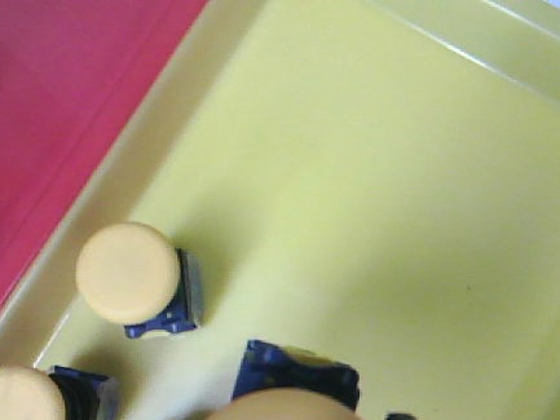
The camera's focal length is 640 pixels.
Measuring x from the photo's centre, increasing to the right, is the yellow button at pixel (128,261)'s horizontal error positive or negative? -> Negative.
Gust hitting the red tray at pixel (30,84) on its centre-facing side: would it move right or left in the photo? -> Left.
